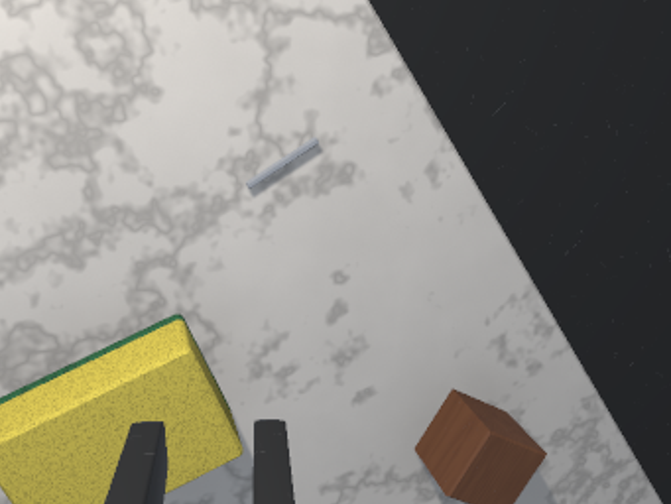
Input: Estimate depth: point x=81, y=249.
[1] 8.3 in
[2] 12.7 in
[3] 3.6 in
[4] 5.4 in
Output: [2]
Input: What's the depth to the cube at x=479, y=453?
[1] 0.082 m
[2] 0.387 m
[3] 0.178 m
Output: [2]
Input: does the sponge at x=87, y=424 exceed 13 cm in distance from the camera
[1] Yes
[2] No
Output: [1]
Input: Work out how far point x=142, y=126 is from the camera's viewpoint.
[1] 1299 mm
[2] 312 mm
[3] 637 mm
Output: [2]
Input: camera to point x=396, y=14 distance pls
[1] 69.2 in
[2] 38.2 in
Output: [2]
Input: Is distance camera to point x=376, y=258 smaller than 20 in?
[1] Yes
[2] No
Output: [1]
